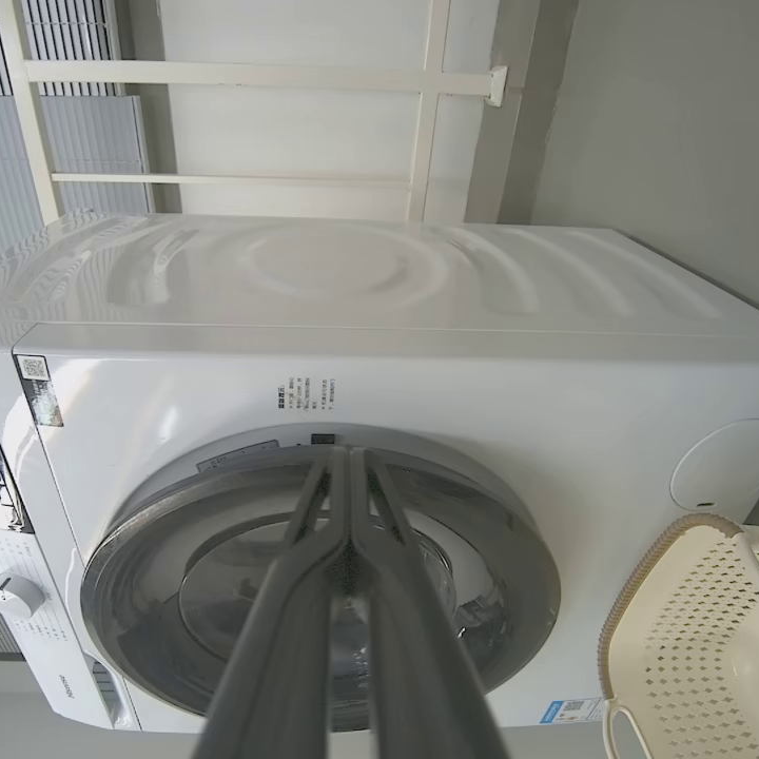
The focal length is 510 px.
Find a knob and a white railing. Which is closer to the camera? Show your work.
Knob: at (13, 594), depth ~ 51.3 cm
White railing: at (430, 80), depth ~ 97.8 cm
Depths: 51.3 < 97.8
Closer to the camera: knob
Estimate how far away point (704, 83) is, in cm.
58.2
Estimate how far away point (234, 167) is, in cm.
110.6
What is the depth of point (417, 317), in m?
0.442
